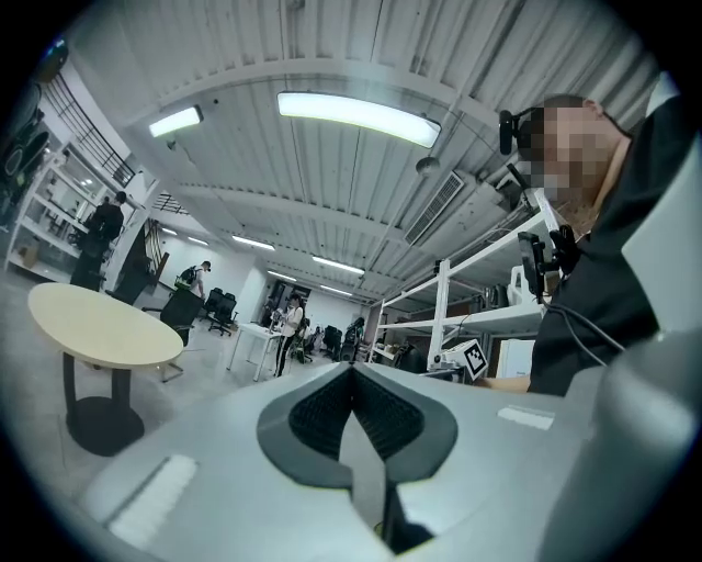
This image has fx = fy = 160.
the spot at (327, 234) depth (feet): 11.2
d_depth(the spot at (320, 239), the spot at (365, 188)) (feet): 5.5
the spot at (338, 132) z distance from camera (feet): 4.5
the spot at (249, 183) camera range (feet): 7.8
